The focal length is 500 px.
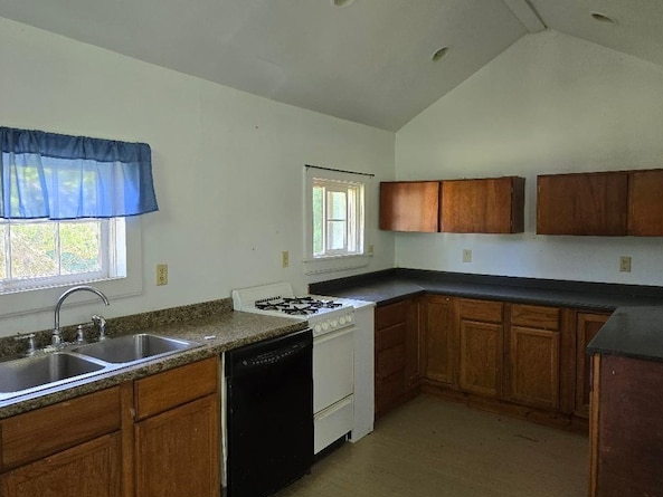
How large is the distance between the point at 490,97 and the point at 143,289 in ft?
10.5

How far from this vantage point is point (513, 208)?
152 inches

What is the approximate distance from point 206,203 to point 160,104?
612 mm

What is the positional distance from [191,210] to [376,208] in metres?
2.06

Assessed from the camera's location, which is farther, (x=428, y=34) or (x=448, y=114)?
(x=448, y=114)

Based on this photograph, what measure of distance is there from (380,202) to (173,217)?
7.20 feet

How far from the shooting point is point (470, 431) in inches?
137

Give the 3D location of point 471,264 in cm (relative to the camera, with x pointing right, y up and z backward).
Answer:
(123, -14, -440)

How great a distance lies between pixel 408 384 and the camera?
395 cm

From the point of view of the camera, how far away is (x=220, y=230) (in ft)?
10.1

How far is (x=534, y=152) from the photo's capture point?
405 cm

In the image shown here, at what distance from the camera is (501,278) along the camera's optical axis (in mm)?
4237

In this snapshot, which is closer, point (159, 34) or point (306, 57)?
point (159, 34)

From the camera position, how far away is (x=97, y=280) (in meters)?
2.47

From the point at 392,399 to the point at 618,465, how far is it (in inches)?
72.2

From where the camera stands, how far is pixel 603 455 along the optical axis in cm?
214

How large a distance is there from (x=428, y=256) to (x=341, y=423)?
1.97 m

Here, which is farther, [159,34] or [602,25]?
[602,25]

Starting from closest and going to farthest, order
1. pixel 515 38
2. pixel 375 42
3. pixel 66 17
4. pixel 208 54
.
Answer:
pixel 66 17 < pixel 208 54 < pixel 375 42 < pixel 515 38

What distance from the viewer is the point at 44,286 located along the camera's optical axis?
7.56 feet

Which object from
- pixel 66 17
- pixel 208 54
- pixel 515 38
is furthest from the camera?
pixel 515 38

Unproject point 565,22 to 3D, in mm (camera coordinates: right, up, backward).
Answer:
(1658, 1602, -3508)

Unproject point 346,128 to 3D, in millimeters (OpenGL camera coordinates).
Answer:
(120, 987, -4117)
